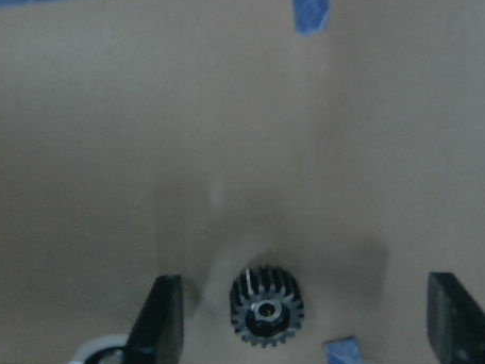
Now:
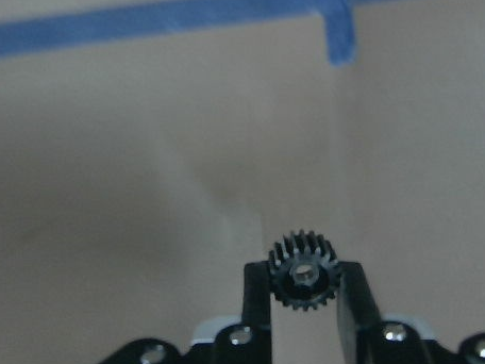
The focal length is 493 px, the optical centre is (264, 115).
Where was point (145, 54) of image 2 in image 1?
[71, 21]
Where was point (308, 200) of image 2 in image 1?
[273, 196]
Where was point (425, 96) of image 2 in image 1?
[411, 75]
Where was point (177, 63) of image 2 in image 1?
[111, 32]
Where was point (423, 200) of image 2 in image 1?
[407, 197]
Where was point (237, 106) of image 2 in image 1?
[186, 86]
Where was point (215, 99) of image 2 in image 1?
[159, 76]
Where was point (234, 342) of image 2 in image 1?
on the gripper
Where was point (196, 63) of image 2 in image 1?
[134, 32]
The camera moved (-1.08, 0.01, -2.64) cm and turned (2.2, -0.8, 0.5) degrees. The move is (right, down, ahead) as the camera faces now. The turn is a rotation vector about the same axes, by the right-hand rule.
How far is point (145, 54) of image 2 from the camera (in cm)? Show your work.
Same point in image 1: (71, 21)
Lens distortion: small
Without the rotation = (71, 21) rotated by (-2.2, 0.8, -0.5) degrees = (79, 43)
Parallax in x = 79 - 145 = -66 px
Pixels from centre = 79 - 264 = -185 px
Depth = (focal length × move right - pixels from centre × move ahead) / parallax = (493 × (-1.08) - (-185) × (-2.64)) / (-66) = (-532.44 - 488.4) / (-66) = -1020.84 / (-66) = 15.5 cm
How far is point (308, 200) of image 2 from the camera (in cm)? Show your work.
Same point in image 1: (273, 196)
Lens distortion: small
Without the rotation = (273, 196) rotated by (-2.2, 0.8, -0.5) degrees = (281, 215)
Parallax in x = 281 - 308 = -27 px
Pixels from centre = 281 - 264 = 17 px
Depth = (focal length × move right - pixels from centre × move ahead) / parallax = (493 × (-1.08) - 17 × (-2.64)) / (-27) = (-532.44 - (-44.88)) / (-27) = -487.56 / (-27) = 18.1 cm
